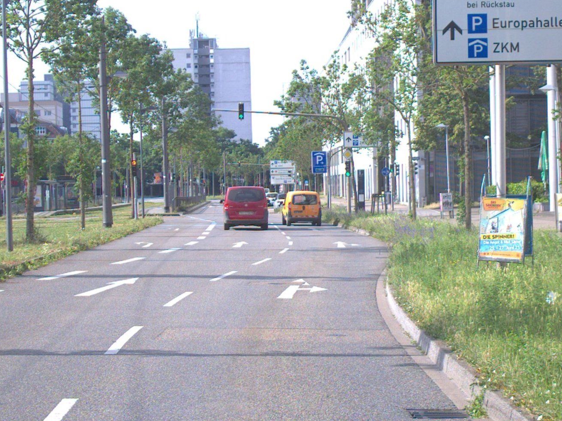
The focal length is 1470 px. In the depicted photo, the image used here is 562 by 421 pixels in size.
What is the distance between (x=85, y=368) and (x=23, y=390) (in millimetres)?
1453

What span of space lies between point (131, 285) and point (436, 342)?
10420mm

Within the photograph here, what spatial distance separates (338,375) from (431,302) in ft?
14.7

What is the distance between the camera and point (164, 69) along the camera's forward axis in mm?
65220

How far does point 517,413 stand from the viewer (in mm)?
9571

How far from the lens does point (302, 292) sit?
22518 mm

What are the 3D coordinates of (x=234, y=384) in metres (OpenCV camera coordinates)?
(-0.37, 1.40, 11.81)

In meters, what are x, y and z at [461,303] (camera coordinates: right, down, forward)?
(2.06, 1.05, 16.73)

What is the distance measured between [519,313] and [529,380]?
16.6 ft

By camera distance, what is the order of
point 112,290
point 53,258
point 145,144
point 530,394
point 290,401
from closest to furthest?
point 530,394
point 290,401
point 112,290
point 53,258
point 145,144

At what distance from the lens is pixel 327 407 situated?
10.5 m

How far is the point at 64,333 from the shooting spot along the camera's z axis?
15746 mm

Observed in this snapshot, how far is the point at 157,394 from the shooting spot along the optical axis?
11.2 meters

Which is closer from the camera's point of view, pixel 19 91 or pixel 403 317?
pixel 403 317

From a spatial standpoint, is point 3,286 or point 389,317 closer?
point 389,317

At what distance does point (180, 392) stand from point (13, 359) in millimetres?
2651

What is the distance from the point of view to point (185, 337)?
15547 millimetres

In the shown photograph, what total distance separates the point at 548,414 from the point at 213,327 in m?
8.03

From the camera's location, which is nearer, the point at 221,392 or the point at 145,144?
the point at 221,392

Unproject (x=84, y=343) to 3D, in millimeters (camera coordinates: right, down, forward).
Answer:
(-1983, 1335, 14797)

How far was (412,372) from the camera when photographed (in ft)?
41.4

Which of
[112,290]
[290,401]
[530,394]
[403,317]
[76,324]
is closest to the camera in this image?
[530,394]

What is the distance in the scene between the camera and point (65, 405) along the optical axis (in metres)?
10.6
